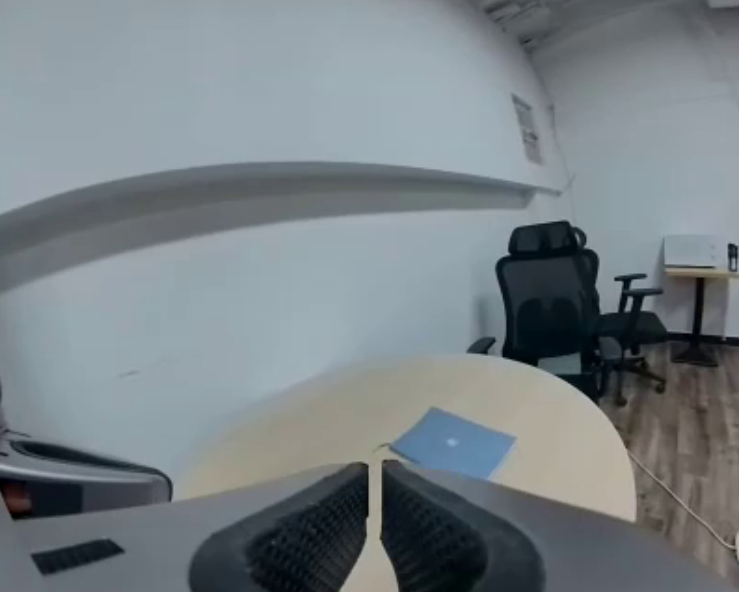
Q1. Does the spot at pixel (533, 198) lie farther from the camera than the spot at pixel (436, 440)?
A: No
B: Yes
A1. B: Yes

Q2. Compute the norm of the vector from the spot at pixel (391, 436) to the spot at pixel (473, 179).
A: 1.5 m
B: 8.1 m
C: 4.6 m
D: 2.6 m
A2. A: 1.5 m

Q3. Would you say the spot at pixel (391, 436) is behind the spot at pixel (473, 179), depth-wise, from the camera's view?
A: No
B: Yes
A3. A: No

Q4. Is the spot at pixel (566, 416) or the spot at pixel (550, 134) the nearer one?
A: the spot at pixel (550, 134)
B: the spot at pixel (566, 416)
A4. B: the spot at pixel (566, 416)

